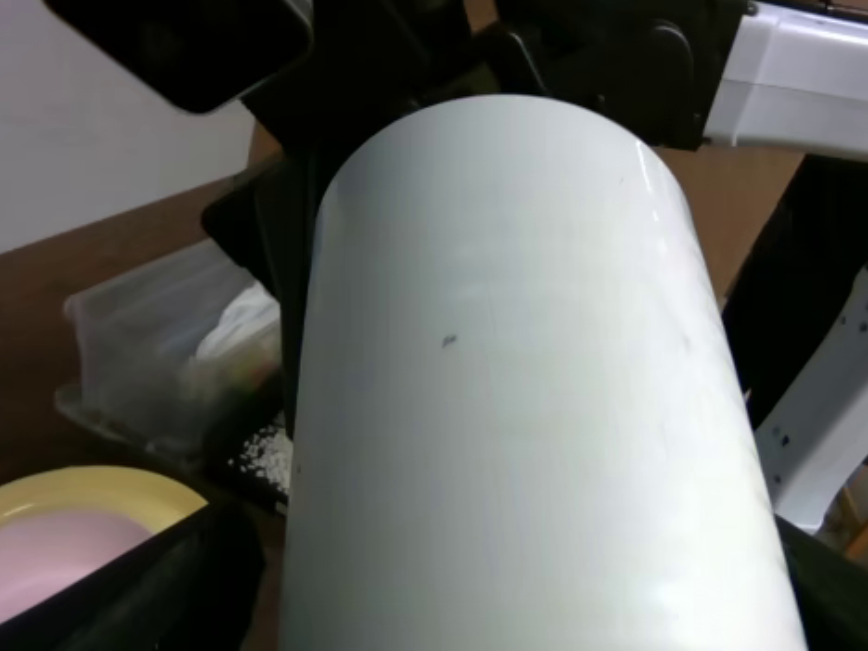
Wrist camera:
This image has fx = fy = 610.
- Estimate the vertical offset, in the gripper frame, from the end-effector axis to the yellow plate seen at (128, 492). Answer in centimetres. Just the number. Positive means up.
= -23.7
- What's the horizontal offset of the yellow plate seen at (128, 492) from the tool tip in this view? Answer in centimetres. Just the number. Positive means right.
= -26.7
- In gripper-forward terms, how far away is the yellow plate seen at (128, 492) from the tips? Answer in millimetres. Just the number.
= 268
